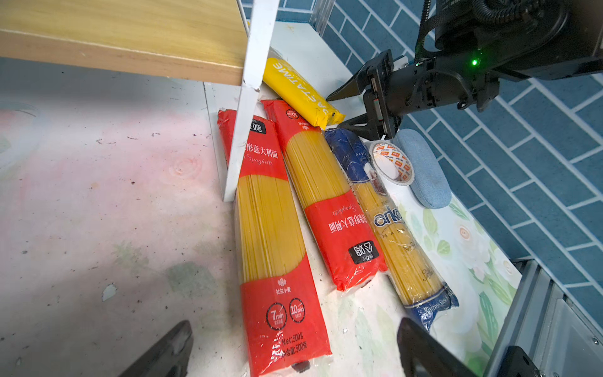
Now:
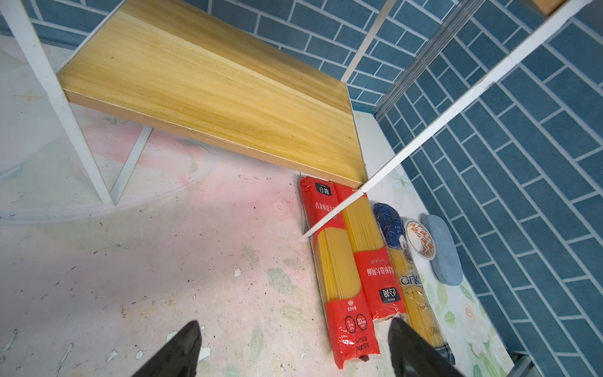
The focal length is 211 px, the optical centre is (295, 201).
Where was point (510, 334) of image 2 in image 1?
[511, 241]
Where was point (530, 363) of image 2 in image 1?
[538, 266]
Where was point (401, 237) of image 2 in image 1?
[367, 165]
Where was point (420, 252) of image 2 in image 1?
[396, 179]
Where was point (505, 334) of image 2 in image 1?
[506, 243]
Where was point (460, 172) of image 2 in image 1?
hidden
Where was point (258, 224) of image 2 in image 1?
[141, 207]
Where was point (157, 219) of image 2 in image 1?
out of view
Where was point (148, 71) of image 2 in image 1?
out of view
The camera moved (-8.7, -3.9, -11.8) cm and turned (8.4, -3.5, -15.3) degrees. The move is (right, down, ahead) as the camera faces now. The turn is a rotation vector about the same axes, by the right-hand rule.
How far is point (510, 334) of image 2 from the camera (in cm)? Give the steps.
Same point in image 1: (511, 241)
Lens distortion: small, but non-square pixels can throw off triangulation
Depth by eye ≈ 50.5 cm
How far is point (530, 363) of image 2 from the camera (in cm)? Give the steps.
Same point in image 1: (538, 266)
Lens distortion: small, but non-square pixels can throw off triangulation
Depth by eye ≈ 48.2 cm
